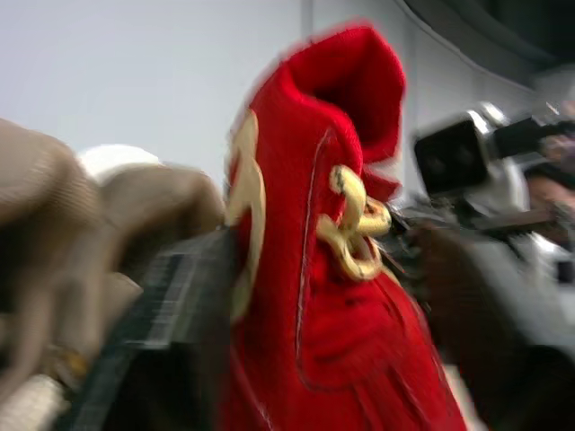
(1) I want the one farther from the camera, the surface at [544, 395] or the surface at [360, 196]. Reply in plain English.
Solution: Between the surface at [544, 395] and the surface at [360, 196], the one lying at greater depth is the surface at [360, 196].
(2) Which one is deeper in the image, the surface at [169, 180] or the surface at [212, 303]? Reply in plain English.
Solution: Of the surface at [212, 303] and the surface at [169, 180], the one with the larger depth is the surface at [169, 180].
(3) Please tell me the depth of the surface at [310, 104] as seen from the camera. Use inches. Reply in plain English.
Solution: The range from the camera to the surface at [310, 104] is 3.3 inches.
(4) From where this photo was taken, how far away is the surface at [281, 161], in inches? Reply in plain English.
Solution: The camera sees the surface at [281, 161] at a depth of 3.4 inches.
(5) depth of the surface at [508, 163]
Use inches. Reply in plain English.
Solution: The estimated depth of the surface at [508, 163] from the camera is 6.8 inches.
